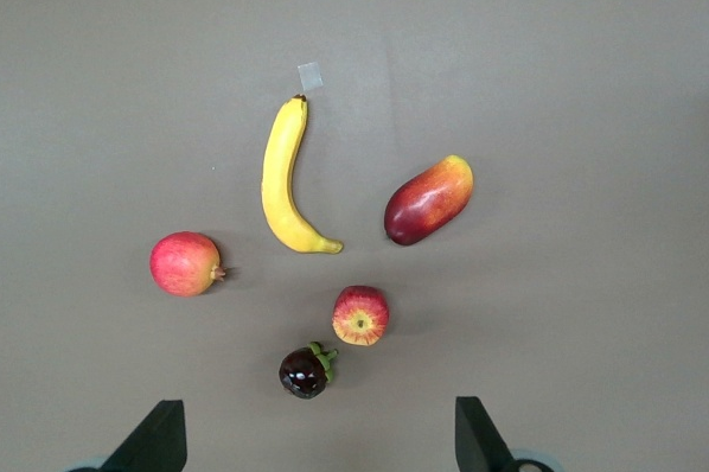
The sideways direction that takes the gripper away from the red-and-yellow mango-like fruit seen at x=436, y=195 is left.
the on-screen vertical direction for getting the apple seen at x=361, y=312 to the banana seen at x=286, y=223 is up
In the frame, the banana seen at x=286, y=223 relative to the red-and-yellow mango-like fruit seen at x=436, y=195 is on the left.
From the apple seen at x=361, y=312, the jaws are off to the left as seen in the photo.
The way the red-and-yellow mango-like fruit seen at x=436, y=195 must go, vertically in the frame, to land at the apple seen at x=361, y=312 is down.
